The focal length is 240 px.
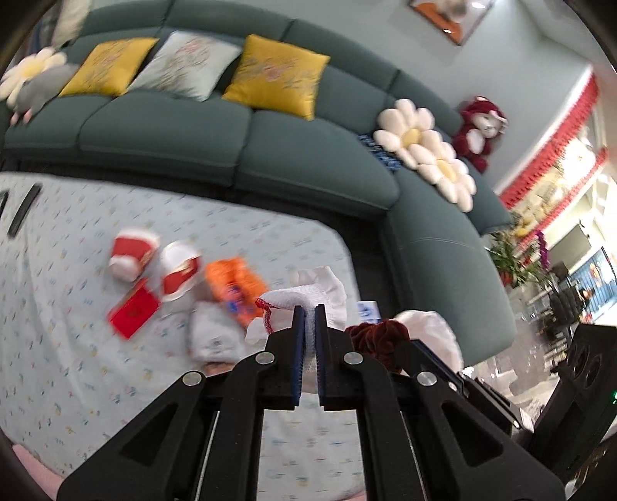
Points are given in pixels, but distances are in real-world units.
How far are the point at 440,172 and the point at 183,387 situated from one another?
5.020 ft

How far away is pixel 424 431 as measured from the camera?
0.163ft

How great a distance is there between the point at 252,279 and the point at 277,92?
920mm

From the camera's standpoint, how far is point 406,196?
1012 mm

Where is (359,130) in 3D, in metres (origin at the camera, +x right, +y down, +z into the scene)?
(0.293, -0.693, 1.227)

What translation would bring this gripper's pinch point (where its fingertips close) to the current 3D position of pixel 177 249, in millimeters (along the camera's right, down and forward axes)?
(-180, -37, 161)

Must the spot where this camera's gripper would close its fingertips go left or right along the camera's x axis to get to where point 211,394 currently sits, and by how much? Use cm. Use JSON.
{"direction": "left", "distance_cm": 3.4}

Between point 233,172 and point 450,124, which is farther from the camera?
point 450,124

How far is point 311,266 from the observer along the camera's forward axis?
483 mm

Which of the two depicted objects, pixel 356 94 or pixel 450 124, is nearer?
pixel 356 94

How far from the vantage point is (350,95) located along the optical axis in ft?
3.688

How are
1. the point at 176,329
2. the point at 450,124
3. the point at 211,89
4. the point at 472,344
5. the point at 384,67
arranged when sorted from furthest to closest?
the point at 450,124
the point at 384,67
the point at 211,89
the point at 472,344
the point at 176,329

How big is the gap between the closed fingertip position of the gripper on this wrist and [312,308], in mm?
4

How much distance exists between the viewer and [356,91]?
1.126 m

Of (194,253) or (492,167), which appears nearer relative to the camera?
(194,253)

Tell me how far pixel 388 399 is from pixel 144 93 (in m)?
1.200

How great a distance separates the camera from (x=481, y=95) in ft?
4.099

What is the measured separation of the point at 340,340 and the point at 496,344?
3.523ft

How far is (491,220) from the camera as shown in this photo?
1.224 meters

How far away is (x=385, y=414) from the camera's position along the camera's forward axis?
53mm

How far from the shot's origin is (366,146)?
3.611 feet

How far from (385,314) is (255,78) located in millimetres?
1268

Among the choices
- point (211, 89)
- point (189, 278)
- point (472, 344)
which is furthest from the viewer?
point (211, 89)

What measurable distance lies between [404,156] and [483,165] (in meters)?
0.883

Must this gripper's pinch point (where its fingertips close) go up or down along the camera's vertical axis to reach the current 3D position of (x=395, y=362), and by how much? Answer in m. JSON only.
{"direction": "down", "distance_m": 0.041}

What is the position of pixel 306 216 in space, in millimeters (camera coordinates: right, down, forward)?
(-15, -176, 1201)

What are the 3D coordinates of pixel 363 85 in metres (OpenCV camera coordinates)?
(0.321, -0.973, 1.128)
